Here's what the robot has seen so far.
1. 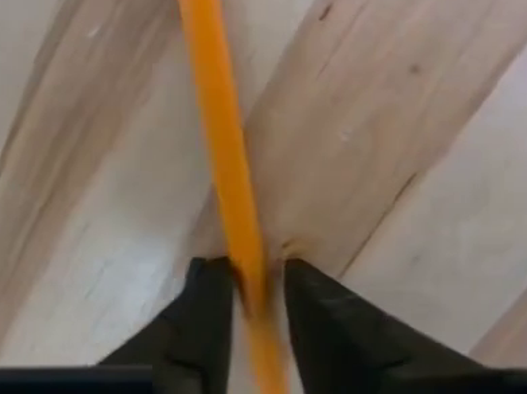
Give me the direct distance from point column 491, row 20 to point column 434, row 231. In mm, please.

43

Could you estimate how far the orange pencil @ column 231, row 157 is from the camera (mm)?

84

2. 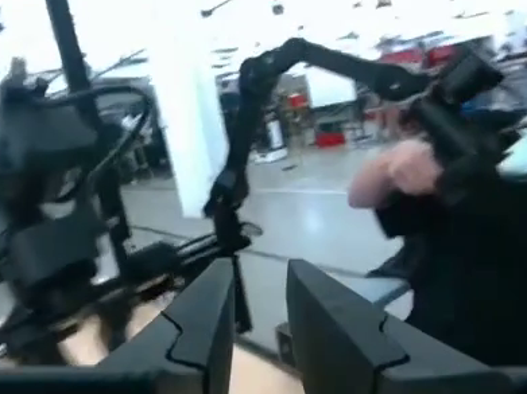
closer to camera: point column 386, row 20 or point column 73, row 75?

point column 73, row 75

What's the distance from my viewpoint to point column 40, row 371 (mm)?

34

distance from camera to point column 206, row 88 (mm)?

3711

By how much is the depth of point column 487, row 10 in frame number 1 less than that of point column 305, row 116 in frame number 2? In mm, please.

4264

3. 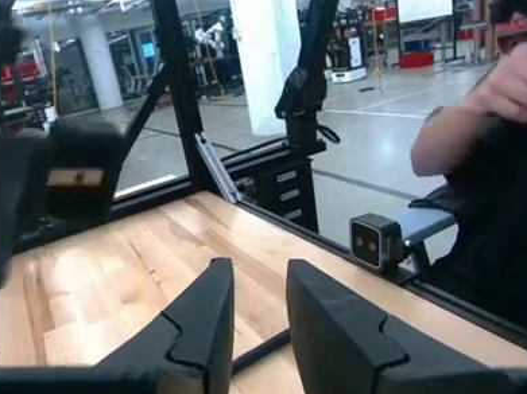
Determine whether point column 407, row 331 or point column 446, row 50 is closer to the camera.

point column 407, row 331

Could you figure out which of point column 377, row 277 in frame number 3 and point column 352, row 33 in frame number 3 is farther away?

point column 352, row 33 in frame number 3

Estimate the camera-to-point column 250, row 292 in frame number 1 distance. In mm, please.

96

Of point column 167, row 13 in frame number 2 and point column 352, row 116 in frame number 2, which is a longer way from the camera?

point column 352, row 116 in frame number 2

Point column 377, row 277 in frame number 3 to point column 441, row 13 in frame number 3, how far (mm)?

4254

